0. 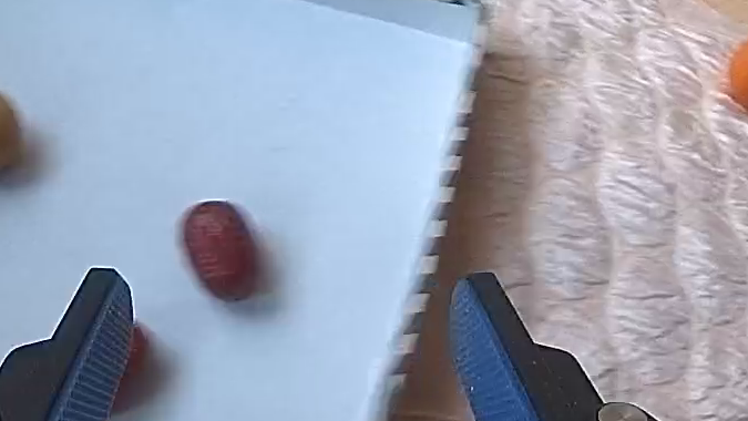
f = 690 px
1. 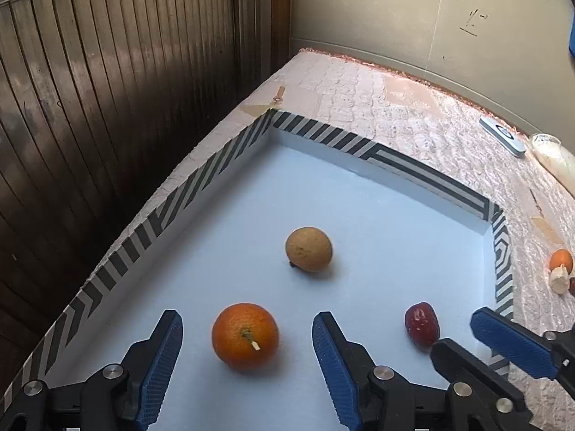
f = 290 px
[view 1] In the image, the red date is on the right.
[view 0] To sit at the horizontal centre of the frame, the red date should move right.
